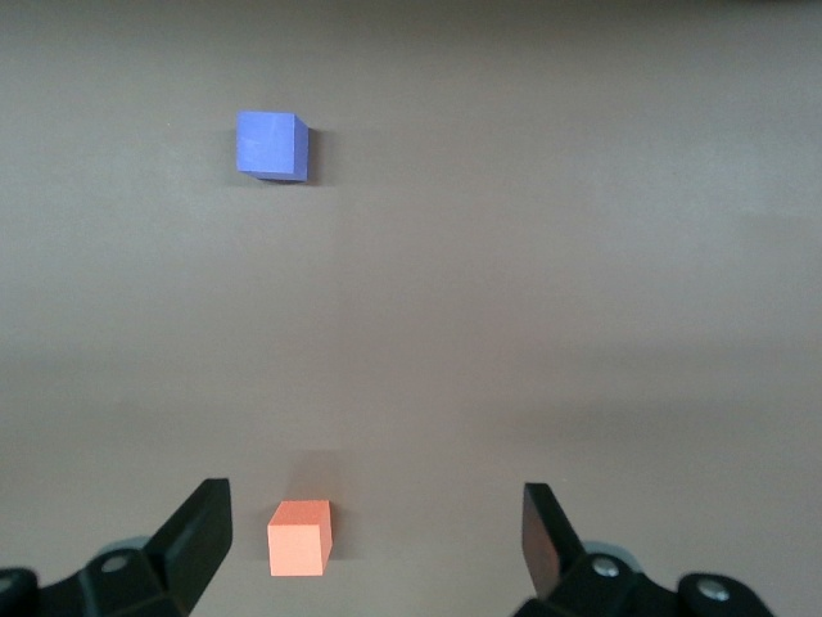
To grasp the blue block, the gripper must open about 2.9 inches.
